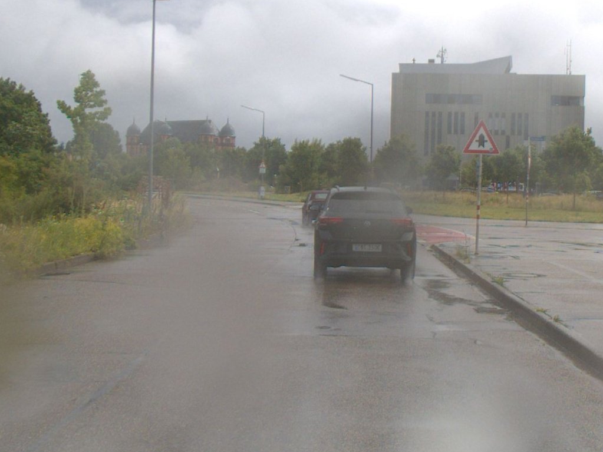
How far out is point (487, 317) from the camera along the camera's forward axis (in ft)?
39.1

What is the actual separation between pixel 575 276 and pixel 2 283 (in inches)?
366

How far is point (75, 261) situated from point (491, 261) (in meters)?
8.31

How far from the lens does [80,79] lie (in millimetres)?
36903

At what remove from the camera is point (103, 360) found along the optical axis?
28.7 ft

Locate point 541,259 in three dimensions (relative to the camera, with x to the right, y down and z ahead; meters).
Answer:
(4.98, 0.68, 19.47)

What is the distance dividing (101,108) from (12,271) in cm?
2167

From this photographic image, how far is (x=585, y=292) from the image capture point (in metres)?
13.3

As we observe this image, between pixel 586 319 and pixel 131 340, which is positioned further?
pixel 586 319

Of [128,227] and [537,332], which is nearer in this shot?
[537,332]

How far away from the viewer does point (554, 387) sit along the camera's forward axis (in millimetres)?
7582

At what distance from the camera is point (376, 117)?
21069 millimetres

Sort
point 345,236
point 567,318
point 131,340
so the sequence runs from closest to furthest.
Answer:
point 131,340
point 567,318
point 345,236

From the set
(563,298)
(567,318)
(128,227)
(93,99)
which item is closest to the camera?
(567,318)

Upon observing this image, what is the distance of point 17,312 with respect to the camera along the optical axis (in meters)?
12.1

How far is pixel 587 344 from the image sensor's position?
8956 millimetres

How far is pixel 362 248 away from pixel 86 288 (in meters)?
4.32

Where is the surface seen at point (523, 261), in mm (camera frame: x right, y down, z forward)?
(4417, 693, 18672)

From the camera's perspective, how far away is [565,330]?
988 cm

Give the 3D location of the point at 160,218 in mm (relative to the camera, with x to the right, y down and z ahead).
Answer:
(-4351, -237, 30001)

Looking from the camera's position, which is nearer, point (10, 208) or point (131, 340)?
point (131, 340)

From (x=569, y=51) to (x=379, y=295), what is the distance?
26.5 ft

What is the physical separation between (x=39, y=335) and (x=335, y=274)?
6.27 m
